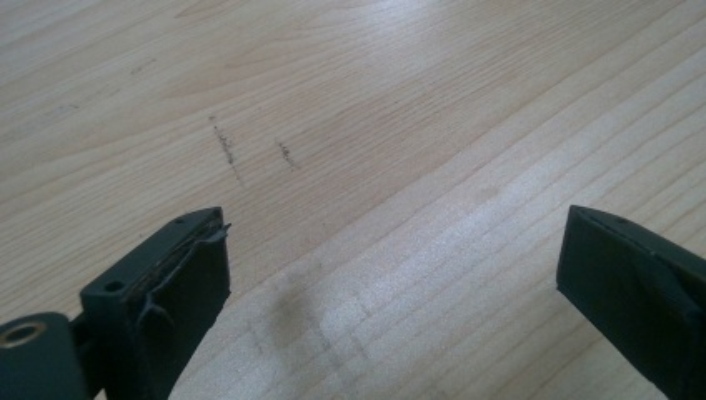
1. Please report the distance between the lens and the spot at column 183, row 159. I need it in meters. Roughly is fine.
Approximately 0.15 m.
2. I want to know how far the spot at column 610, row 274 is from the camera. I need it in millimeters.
Approximately 77 mm.
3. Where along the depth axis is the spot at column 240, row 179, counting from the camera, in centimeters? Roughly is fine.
Approximately 15 cm.
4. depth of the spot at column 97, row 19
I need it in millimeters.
Approximately 205 mm.
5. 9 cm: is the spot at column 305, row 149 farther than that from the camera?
Yes.
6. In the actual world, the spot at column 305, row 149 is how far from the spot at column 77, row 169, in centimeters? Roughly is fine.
Approximately 10 cm.
